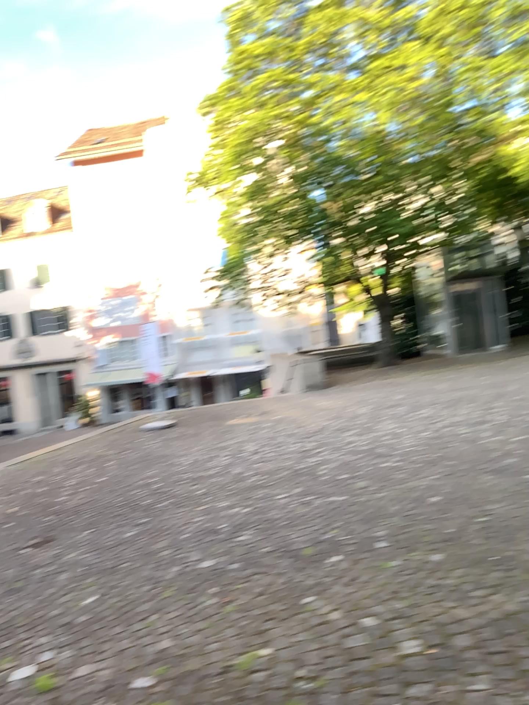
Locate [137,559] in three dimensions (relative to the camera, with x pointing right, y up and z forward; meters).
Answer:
(-0.91, -1.55, 4.24)

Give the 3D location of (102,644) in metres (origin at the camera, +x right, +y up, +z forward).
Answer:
(-0.81, -1.51, 2.95)

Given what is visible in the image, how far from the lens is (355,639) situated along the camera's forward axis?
8.54 feet

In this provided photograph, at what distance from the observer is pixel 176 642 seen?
9.35 ft

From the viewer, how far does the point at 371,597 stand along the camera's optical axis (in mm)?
2990

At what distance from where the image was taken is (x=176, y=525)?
4.86 metres

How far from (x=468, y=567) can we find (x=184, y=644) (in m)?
1.55

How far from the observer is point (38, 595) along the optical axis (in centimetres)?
382

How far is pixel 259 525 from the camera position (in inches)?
178

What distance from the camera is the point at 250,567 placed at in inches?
145

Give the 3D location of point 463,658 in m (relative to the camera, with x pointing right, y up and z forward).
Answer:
(0.79, -1.25, 2.33)

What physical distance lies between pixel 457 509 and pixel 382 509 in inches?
21.4

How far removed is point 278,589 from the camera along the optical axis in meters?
3.28

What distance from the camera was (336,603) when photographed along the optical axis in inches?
118
